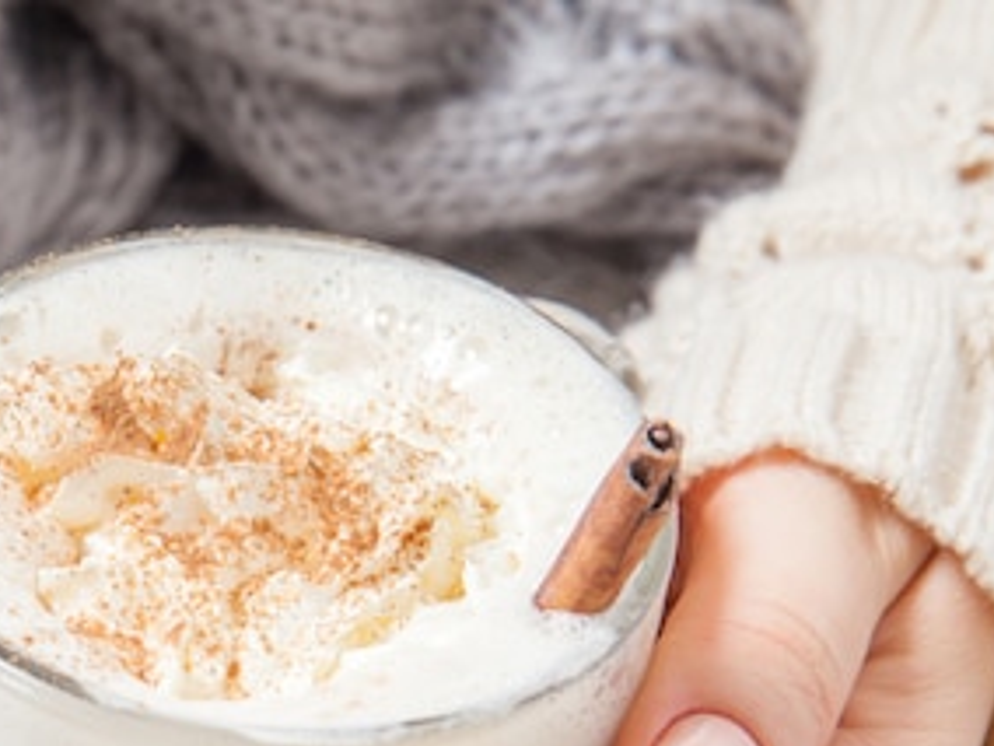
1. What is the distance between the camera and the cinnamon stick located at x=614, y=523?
0.378 m
